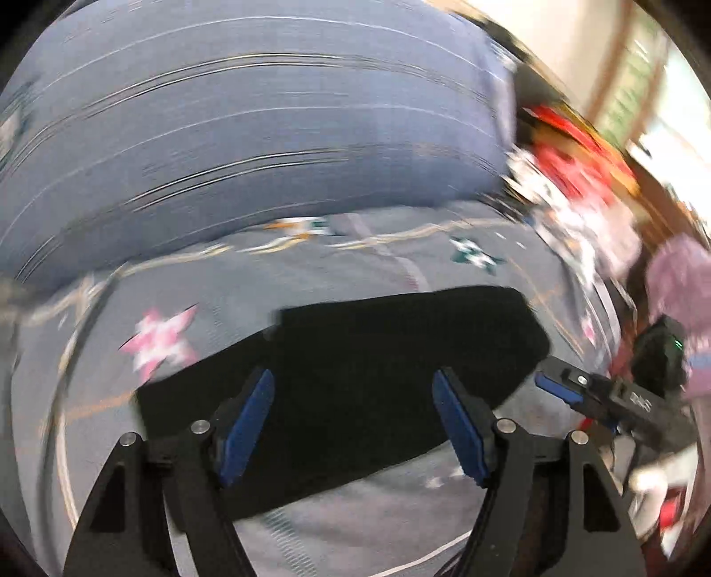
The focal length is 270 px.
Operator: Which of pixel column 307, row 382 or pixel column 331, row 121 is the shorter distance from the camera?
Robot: pixel column 307, row 382
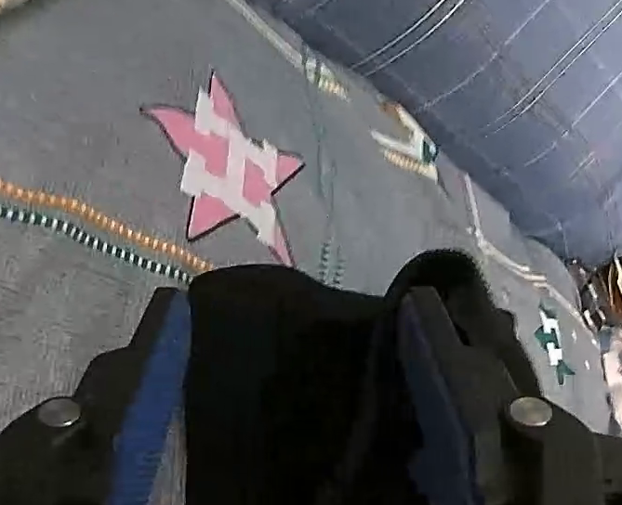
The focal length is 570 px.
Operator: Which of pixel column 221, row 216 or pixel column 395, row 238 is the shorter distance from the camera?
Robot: pixel column 221, row 216
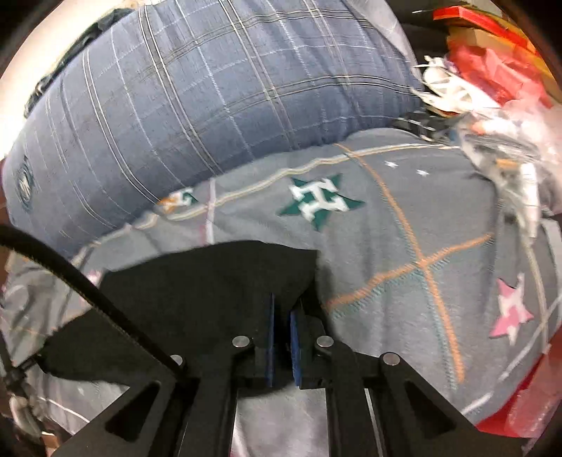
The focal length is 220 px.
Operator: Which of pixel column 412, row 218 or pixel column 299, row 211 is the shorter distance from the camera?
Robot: pixel column 412, row 218
